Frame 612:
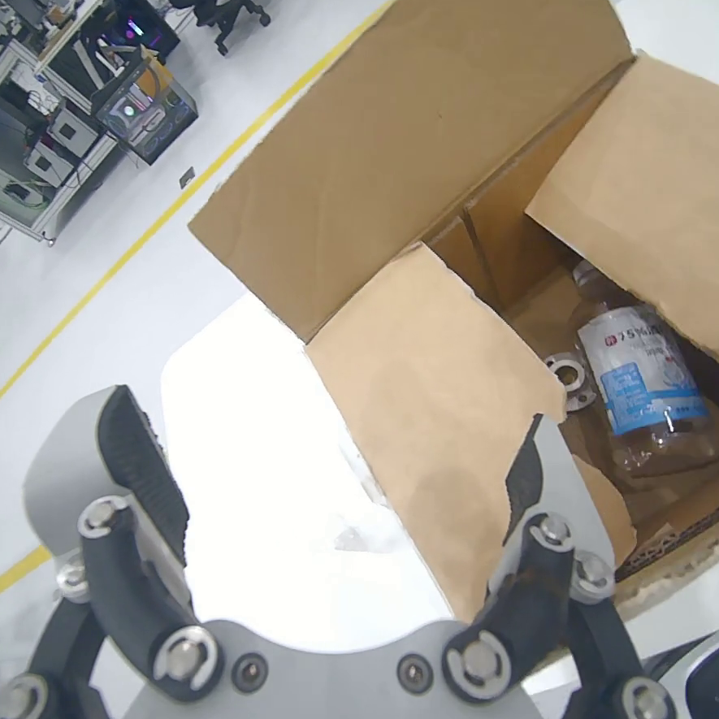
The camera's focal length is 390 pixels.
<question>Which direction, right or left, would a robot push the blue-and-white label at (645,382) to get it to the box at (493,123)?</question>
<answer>Left</answer>
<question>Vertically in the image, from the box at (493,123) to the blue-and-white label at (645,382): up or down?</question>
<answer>Down</answer>
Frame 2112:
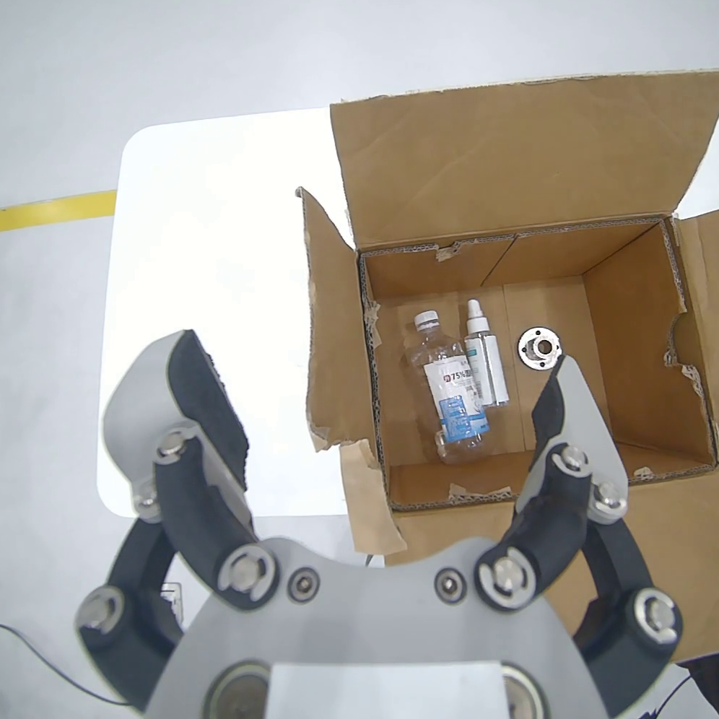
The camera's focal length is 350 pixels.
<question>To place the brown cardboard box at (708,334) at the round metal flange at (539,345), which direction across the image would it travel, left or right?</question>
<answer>Left</answer>
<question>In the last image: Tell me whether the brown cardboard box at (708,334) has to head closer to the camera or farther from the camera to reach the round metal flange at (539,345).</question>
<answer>Farther</answer>
